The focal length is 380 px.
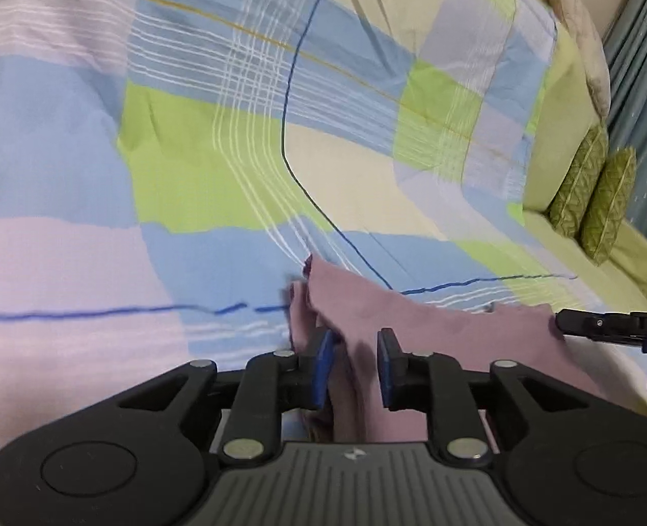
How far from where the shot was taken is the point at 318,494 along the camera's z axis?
0.052 m

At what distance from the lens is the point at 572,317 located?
0.270m

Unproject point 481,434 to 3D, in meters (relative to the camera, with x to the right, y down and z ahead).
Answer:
(0.029, 0.032, 0.062)

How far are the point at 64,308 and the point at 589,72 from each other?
1253 mm

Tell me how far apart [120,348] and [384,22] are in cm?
42.3

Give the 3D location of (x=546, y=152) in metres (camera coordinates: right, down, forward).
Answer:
(0.535, -0.265, 0.780)

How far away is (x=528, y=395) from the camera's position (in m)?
0.070

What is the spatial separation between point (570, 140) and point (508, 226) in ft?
1.646

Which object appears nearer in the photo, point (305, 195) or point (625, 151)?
point (305, 195)

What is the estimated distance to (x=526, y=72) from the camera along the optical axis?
0.547 m

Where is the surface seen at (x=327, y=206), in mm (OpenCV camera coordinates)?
(3, -50, 336)

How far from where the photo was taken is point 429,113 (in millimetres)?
493

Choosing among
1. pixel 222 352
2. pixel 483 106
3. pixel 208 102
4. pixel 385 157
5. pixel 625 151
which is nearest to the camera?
pixel 222 352

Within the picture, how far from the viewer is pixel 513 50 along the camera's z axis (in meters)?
0.505

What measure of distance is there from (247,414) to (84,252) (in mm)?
149

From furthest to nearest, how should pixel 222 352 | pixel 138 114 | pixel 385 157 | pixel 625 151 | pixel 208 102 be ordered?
pixel 625 151 > pixel 385 157 > pixel 208 102 > pixel 138 114 > pixel 222 352

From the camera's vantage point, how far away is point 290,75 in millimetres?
348

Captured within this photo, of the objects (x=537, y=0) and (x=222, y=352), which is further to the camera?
(x=537, y=0)

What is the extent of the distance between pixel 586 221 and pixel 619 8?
117.1 cm

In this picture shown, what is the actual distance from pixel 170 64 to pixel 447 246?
1.039 feet

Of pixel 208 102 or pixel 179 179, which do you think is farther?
pixel 208 102

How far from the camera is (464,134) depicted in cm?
54.7

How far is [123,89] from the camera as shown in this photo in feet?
0.804
